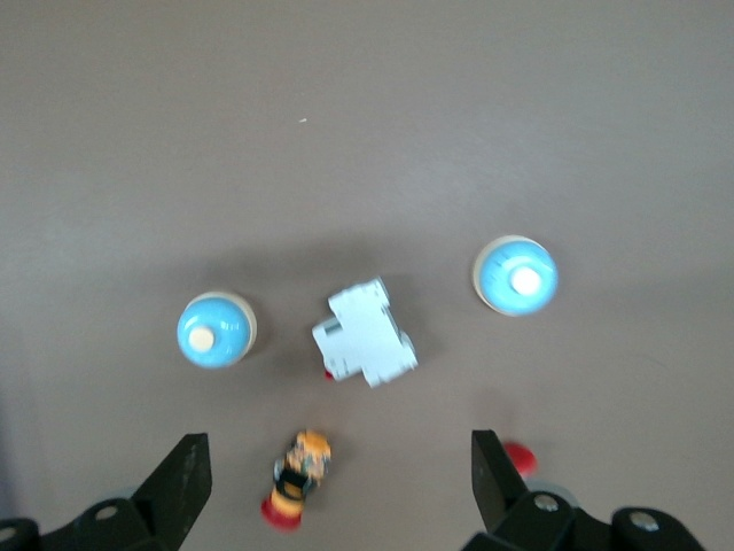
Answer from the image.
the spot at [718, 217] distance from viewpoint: 36 centimeters
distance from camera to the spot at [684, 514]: 39 centimeters
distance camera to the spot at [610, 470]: 39 centimeters
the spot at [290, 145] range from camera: 37 centimeters
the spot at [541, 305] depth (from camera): 35 centimeters
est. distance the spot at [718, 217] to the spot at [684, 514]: 26 centimeters
